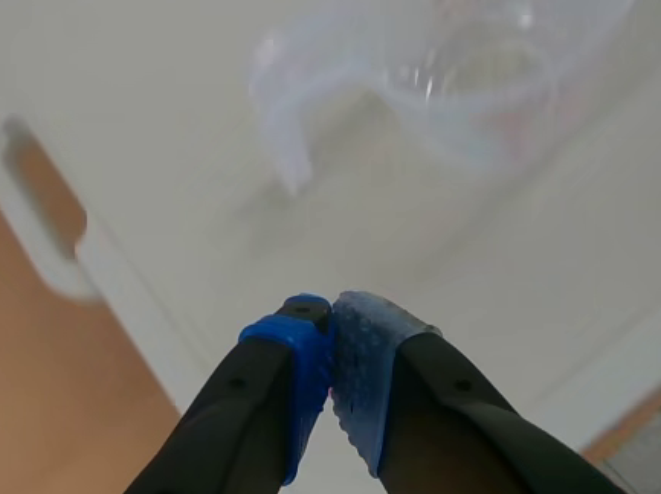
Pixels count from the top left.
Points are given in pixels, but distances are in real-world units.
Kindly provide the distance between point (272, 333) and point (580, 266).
16.5cm.
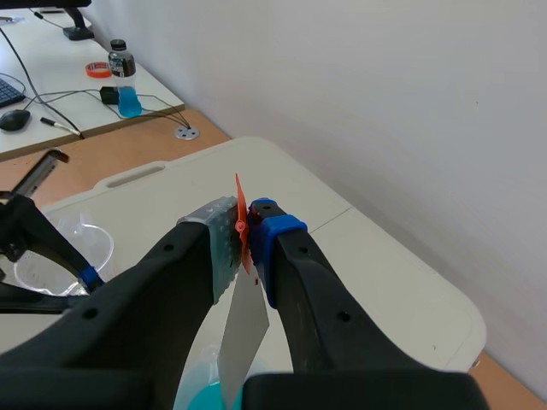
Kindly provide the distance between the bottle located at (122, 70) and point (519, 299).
108.3cm.
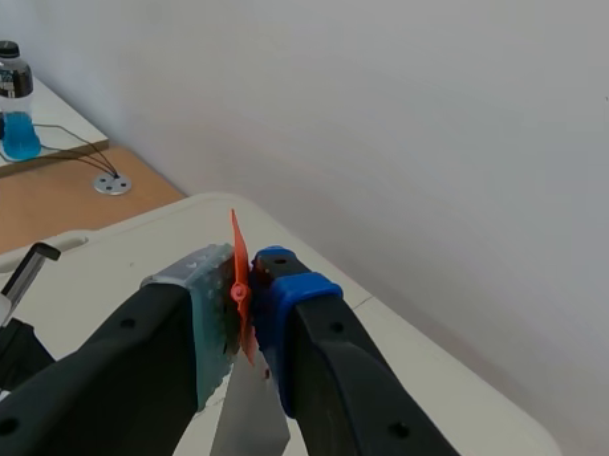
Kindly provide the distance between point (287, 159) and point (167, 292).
75.2cm.
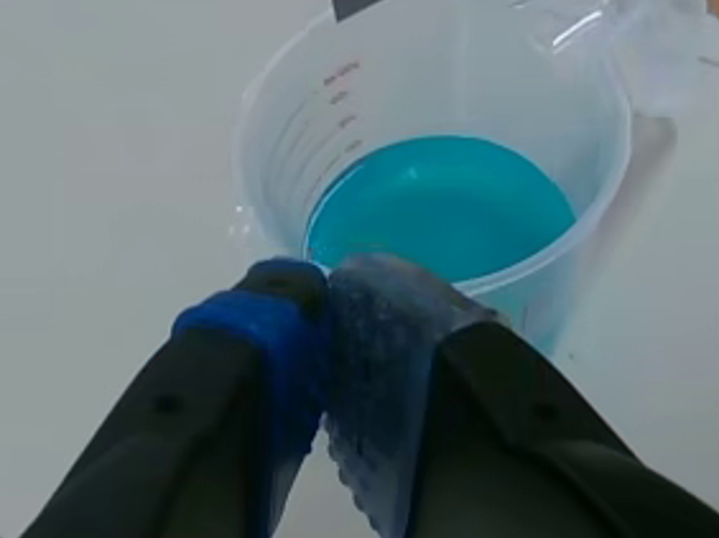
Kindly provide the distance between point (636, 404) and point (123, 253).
16.8cm.
